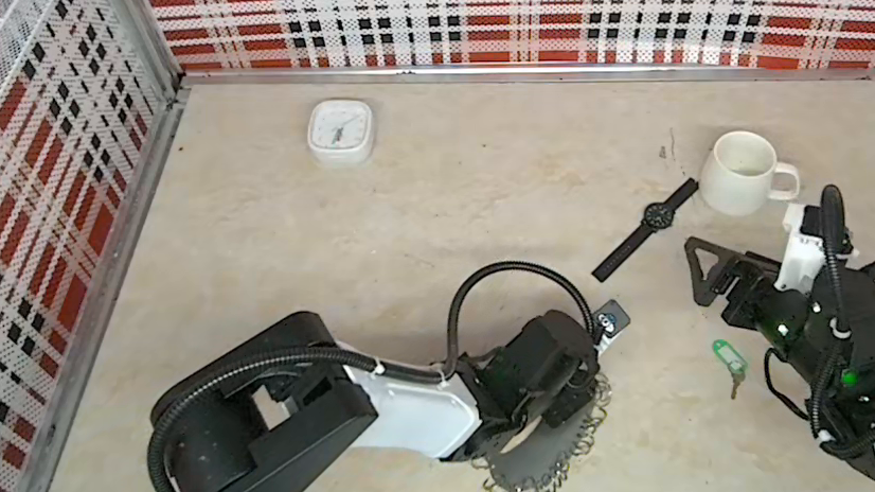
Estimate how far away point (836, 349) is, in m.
0.66
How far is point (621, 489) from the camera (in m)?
0.85
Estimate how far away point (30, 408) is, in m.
0.92
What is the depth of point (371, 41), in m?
1.27
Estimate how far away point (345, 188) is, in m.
1.10
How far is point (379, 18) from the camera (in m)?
1.24
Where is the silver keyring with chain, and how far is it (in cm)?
(523, 479), 83.8 cm
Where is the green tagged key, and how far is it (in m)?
(731, 358), 0.931 m
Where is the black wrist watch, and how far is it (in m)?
(657, 216), 1.065 m
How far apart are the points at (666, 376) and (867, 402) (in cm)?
29.2
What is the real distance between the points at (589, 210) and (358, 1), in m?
0.48
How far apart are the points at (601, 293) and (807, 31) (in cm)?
57.3
